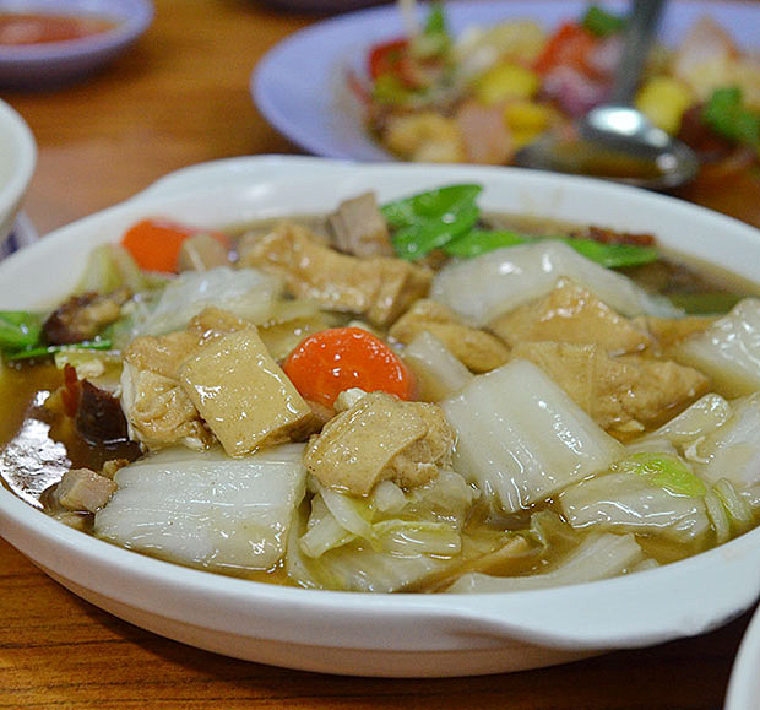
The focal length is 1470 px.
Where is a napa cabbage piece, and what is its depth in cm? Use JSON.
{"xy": [533, 282], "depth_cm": 38.9}
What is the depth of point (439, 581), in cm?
30.8
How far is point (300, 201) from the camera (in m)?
0.438
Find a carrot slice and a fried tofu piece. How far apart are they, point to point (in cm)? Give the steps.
Carrot slice: at (346, 366), depth ~ 34.8 cm
Fried tofu piece: at (617, 383), depth ~ 35.4 cm
Gap across the image ~ 6.5 cm
Depth gap = 35.4 - 34.8 = 0.6 cm
Distance = sqrt(gap across the image**2 + depth gap**2) = sqrt(6.5**2 + 0.6**2) = 6.5 cm
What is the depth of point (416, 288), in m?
0.400
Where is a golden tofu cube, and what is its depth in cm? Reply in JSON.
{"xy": [244, 394], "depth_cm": 32.7}
